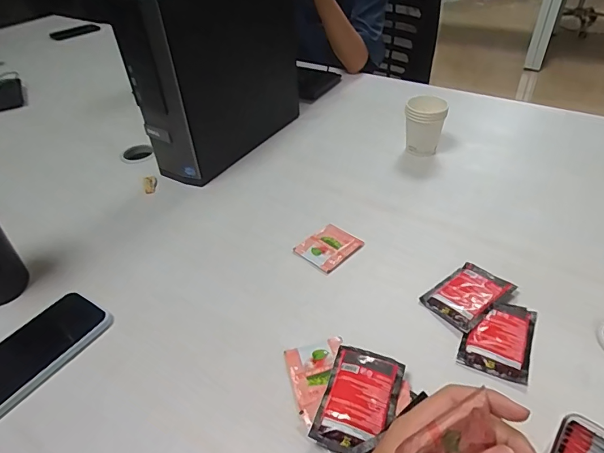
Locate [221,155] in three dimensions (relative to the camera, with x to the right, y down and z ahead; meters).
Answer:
(-0.136, -0.121, 0.726)

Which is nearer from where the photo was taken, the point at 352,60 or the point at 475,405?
the point at 475,405

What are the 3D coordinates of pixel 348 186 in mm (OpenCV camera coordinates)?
(75, -65, 690)

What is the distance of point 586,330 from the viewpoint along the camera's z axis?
0.47 meters

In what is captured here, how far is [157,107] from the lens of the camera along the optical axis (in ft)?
2.08

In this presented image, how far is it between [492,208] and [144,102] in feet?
1.87

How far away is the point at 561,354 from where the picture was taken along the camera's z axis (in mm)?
447

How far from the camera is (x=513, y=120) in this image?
77.5 centimetres

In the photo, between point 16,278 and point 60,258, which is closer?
point 60,258

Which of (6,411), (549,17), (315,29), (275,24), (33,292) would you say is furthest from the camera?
(549,17)

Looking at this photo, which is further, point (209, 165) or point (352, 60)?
point (352, 60)

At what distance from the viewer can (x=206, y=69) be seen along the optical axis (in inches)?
24.54

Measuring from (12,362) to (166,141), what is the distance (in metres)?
0.36

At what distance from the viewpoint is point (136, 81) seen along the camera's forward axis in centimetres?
61.5

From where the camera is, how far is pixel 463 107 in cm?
79.1

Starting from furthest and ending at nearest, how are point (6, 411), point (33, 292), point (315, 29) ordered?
point (315, 29), point (33, 292), point (6, 411)

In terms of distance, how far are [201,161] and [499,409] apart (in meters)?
0.56

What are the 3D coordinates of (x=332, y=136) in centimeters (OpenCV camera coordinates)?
(5.5, -16.2, 76.8)

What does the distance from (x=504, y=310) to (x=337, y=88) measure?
66.2 cm

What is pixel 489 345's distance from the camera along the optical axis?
17.74 inches

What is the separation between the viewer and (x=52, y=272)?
565mm

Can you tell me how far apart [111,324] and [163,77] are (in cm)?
33.3

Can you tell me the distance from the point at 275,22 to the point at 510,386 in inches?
24.76
